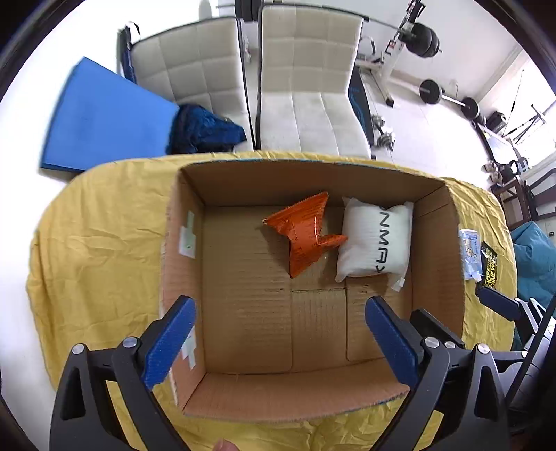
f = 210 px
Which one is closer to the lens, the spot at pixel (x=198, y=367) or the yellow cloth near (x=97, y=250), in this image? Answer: The spot at pixel (x=198, y=367).
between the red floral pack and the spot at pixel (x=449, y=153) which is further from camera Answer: Not in this picture.
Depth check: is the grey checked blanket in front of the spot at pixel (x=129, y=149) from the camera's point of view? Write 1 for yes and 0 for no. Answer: Grey checked blanket not found.
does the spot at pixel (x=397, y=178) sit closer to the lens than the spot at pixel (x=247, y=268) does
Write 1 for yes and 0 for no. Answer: 1
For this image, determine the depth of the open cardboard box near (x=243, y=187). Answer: 23.2 cm.
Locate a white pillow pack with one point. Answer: (x=377, y=239)
